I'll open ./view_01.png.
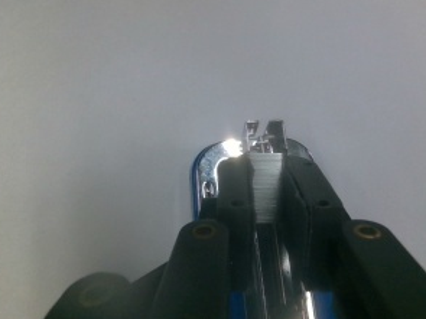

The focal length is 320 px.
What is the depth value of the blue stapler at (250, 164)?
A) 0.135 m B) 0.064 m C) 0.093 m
C) 0.093 m
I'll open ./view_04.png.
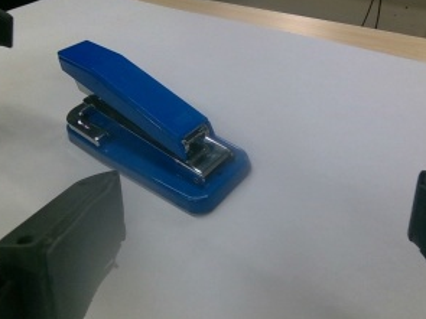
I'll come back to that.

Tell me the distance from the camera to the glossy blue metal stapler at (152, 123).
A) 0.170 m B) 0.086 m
A) 0.170 m
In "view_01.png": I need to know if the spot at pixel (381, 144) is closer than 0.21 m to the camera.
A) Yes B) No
A) Yes
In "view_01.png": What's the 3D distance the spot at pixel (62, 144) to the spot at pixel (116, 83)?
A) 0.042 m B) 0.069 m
A) 0.042 m
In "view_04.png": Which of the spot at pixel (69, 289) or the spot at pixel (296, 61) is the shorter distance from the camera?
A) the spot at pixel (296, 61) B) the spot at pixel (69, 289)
B) the spot at pixel (69, 289)
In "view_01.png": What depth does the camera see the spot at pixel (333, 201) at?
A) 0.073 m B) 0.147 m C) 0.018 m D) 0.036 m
A) 0.073 m
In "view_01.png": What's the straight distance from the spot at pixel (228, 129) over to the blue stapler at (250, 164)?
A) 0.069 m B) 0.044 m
A) 0.069 m
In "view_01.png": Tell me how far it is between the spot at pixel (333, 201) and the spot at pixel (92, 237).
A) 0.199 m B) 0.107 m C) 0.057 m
B) 0.107 m
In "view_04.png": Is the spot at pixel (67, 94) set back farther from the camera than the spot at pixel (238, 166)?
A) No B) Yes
B) Yes
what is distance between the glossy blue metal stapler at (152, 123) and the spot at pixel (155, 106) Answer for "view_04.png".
0.010 m
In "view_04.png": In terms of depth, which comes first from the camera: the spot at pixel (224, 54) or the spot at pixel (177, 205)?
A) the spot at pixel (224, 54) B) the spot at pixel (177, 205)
B) the spot at pixel (177, 205)
